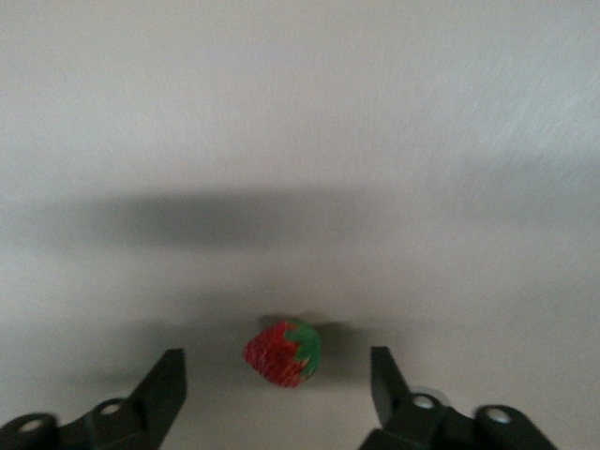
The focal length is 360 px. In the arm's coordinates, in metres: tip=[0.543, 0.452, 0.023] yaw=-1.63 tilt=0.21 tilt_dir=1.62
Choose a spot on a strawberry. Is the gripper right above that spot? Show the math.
Strawberry: pixel (284, 353)
Where the gripper would land: (280, 355)
Gap right in the image ≈ 0.001 m
Gap up in the image ≈ 0.000 m
Image right, in the arm's axes = (cos(yaw), sin(yaw)) = (cos(-1.63), sin(-1.63)) = (-0.059, -0.998)
Image up, in the arm's axes = (-sin(yaw), cos(yaw)) = (0.998, -0.059)
Move = gap right · image right + gap up · image up = 0.001 · (-0.059, -0.998) + 0.000 · (0.998, -0.059) = (0.000, -0.001) m
New position = tip + move = (0.543, 0.452) + (0.000, -0.001) = (0.543, 0.451) m
Distance to move = √(0.000² + (-0.001)²) = 0.001 m
Lined up (within 0.02 m)? 0.001 < 0.02, so yes
